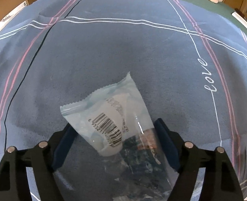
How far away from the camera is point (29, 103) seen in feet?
0.394

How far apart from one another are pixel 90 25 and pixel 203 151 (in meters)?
0.248

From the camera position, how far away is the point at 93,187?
9.2cm

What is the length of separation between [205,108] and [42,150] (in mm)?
177

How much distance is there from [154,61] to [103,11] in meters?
0.180

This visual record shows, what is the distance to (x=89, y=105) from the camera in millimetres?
94

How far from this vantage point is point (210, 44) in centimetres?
19.6

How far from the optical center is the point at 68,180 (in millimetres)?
92

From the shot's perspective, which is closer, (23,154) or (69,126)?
(23,154)

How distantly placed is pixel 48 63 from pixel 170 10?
1.053 ft

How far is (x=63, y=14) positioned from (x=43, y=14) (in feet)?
0.204

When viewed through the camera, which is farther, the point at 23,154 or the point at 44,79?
the point at 44,79

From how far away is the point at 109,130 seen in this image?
8.9 centimetres

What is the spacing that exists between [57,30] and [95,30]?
3.12 inches

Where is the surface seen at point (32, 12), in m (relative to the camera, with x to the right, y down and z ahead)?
(-0.288, -0.274, 0.228)

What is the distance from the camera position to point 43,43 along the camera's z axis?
0.165 meters

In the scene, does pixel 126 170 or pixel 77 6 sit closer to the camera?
pixel 126 170

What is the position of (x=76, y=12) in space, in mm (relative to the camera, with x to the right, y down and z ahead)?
(-110, -206, 217)

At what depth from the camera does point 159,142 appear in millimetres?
101

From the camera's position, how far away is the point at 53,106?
12.3 cm

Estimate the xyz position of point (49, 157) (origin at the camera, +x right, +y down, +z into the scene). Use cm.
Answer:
(-4.7, 3.9, 6.2)

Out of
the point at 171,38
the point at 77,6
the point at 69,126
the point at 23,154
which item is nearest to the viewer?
the point at 23,154

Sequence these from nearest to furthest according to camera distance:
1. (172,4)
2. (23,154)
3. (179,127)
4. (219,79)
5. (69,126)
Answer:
(23,154) → (69,126) → (179,127) → (219,79) → (172,4)
